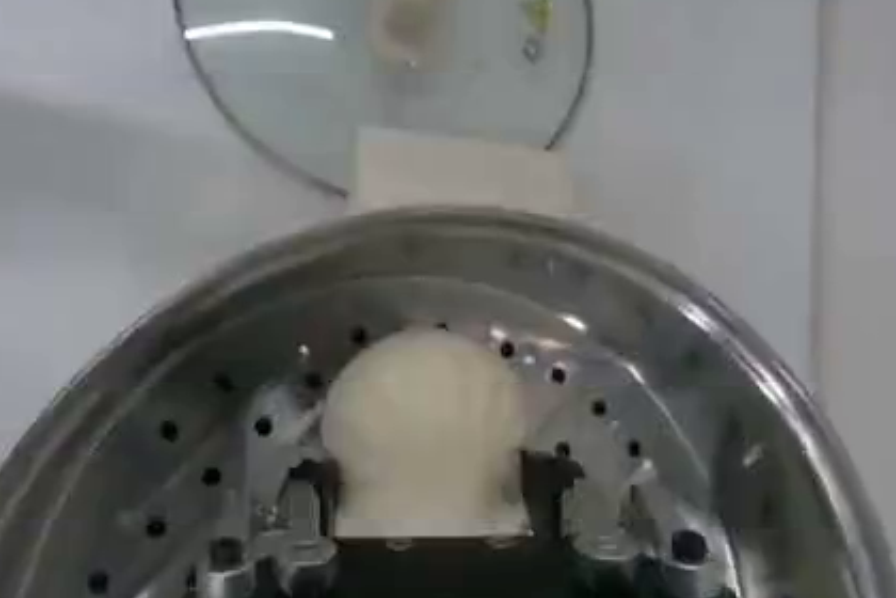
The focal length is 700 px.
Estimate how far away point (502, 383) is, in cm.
22.0
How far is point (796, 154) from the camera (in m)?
0.526
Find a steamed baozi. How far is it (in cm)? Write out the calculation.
Pixel: (421, 421)
Edges: (321, 432), (525, 432)
Span in pixels = 525 − 321 = 204 px
Real span ≈ 6.4 cm
Depth = focal length × real span ÷ span in pixels = 700 × 6.4 ÷ 204 = 22.0 cm
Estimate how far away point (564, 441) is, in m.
0.281
